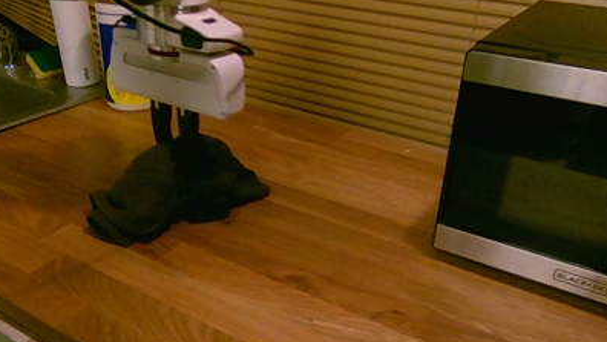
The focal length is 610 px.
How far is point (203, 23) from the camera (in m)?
0.681
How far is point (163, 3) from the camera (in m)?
0.681
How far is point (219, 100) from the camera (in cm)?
70.0
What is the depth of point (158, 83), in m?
0.750
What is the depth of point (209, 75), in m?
0.698
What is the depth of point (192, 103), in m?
0.729
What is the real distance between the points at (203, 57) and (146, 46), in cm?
9.8
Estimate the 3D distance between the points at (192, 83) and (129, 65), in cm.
10.6
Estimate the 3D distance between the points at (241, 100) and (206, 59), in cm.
6.6
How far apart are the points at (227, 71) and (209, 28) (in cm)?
5.1
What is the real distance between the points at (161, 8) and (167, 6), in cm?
0.7
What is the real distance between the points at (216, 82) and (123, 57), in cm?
15.9
